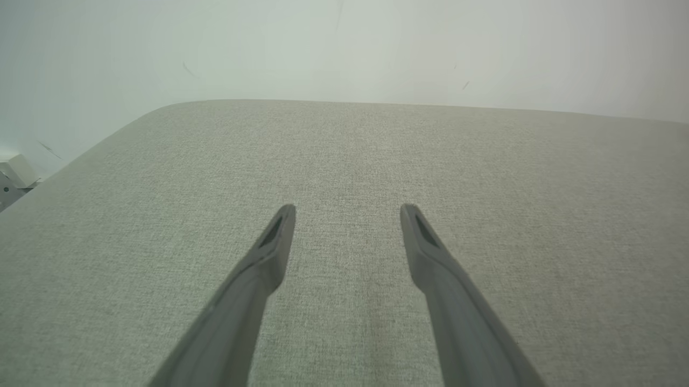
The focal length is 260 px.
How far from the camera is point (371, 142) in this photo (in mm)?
297

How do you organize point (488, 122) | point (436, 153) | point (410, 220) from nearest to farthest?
1. point (410, 220)
2. point (436, 153)
3. point (488, 122)

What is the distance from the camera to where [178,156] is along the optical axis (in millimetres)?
281

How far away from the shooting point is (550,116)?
400 mm

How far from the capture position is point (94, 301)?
0.534 feet

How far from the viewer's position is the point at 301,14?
0.501 meters

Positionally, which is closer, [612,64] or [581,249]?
[581,249]

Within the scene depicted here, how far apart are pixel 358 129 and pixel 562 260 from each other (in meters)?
0.242

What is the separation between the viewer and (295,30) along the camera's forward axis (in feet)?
1.698

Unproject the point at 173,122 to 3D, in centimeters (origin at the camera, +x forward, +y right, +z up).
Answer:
(36.1, -24.4, 11.7)

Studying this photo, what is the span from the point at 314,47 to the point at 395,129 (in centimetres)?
33.6

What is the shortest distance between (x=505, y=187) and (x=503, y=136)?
0.120 metres

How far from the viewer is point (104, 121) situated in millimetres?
619

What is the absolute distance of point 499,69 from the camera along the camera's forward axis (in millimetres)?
549

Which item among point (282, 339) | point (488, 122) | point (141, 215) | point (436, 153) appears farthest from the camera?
point (488, 122)

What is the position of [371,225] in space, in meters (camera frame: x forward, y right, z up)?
(0.204, 0.020, -0.016)

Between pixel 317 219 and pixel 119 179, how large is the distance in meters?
0.215

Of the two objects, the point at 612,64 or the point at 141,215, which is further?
the point at 612,64

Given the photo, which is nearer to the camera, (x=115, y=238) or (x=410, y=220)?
(x=410, y=220)

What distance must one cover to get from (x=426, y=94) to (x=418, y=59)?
0.077 m

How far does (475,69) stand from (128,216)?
65.0 cm

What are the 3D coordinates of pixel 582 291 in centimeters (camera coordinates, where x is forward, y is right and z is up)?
(16.8, 15.9, -5.8)

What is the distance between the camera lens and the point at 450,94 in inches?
23.01
